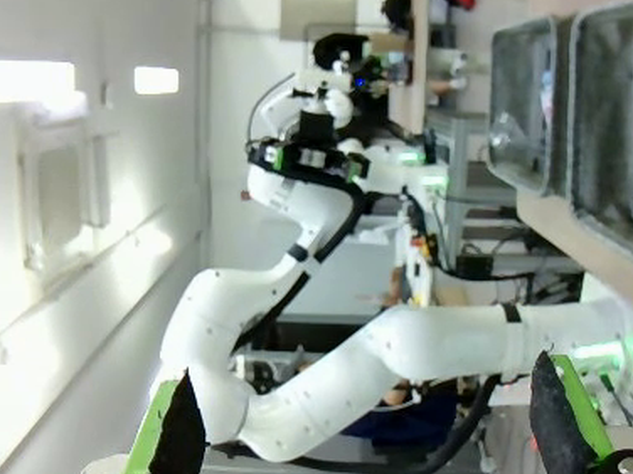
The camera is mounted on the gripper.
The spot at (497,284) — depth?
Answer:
262.3 cm
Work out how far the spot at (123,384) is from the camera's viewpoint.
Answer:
365.6 cm
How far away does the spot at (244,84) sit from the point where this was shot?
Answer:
577.1 cm
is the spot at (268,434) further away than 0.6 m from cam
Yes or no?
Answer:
yes
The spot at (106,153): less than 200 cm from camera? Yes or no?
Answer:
no
